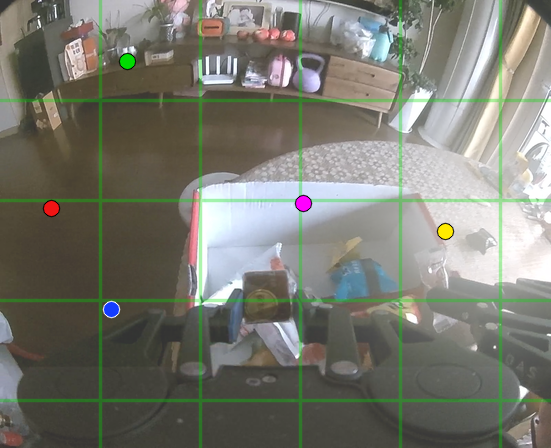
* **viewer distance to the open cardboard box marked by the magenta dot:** 30.2 cm.
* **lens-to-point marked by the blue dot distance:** 78.3 cm.
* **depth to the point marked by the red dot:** 99.9 cm.
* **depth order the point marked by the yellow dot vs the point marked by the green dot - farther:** The point marked by the green dot.
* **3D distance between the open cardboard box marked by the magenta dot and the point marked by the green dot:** 184.0 cm.
